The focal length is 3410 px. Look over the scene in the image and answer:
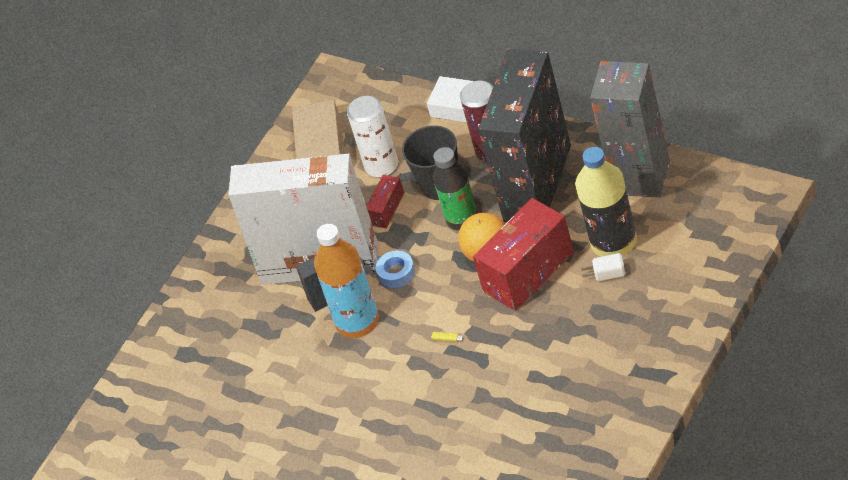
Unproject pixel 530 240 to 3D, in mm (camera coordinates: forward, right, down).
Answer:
(4916, 154, 1)

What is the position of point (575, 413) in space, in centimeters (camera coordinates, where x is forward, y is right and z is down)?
(480.5, 21.3, 24.4)

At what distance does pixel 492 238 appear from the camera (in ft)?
16.184

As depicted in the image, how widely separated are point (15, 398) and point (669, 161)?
55.88 inches

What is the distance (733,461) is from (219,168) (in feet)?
3.901

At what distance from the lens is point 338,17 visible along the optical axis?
20.865 ft

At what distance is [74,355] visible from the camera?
19.522 ft

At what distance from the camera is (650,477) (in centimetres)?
471.6

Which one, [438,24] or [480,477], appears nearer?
[480,477]

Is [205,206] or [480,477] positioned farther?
[205,206]

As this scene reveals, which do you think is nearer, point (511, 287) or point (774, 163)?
point (511, 287)

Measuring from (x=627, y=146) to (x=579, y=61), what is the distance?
1.223m

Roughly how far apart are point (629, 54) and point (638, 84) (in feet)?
4.164

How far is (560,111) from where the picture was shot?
16.615ft

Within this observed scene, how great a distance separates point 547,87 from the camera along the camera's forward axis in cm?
499.2

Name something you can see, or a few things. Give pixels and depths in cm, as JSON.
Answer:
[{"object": "box", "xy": [524, 132], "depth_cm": 490.9}]

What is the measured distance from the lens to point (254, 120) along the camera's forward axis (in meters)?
6.231

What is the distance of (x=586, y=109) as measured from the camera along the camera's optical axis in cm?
608.7
